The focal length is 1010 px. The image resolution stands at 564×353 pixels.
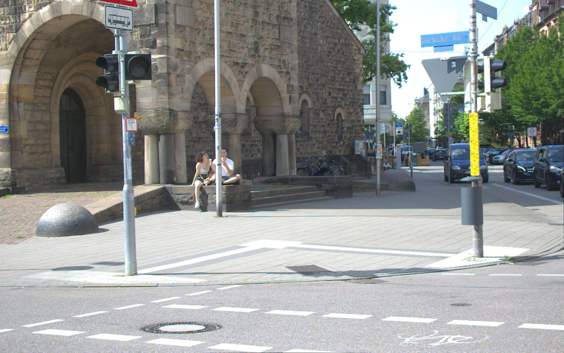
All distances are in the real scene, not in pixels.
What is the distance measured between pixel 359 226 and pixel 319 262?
4921 millimetres

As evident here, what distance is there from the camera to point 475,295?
11554mm

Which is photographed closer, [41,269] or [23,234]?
[41,269]

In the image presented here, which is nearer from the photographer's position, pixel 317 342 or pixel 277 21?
pixel 317 342

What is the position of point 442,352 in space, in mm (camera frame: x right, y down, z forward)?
(1296, 1420, 8038)

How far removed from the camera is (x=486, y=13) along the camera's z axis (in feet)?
53.2

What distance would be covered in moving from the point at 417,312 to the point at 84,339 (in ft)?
11.4

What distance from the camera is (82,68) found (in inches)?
1192

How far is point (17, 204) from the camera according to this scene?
25.6m

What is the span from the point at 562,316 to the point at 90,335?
454 cm

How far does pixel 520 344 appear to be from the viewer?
8362 millimetres

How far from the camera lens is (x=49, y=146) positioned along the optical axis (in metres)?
29.0

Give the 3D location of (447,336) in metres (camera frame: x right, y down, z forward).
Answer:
(1.47, 1.43, 8.89)

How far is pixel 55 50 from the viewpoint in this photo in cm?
2878

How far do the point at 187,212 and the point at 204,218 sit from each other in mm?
1638

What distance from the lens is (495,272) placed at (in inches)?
567

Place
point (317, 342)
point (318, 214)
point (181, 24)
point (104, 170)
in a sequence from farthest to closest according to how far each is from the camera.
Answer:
point (104, 170) > point (181, 24) > point (318, 214) > point (317, 342)

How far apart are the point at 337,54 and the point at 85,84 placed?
2183 cm

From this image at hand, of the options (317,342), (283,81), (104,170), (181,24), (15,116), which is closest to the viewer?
(317,342)

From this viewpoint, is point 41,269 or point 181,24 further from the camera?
point 181,24

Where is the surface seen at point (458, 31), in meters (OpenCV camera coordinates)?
(2.90, -2.29, 16.37)

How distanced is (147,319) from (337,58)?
1649 inches

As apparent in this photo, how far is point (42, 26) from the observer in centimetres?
2745
